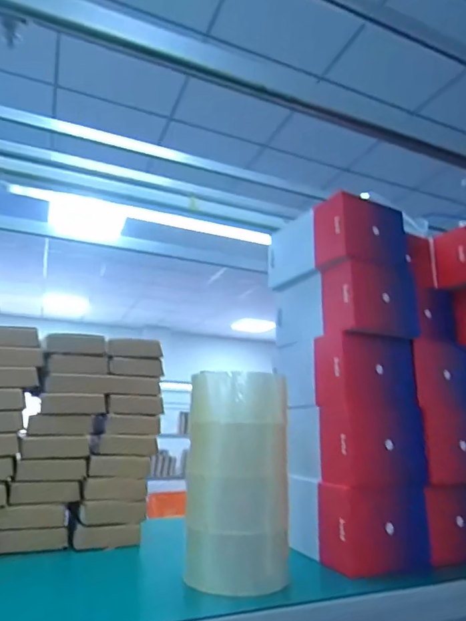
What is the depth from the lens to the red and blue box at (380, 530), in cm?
50.5
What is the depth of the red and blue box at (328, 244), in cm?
66.1
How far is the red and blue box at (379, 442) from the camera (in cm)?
52.9
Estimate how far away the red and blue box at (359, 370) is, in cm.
56.1
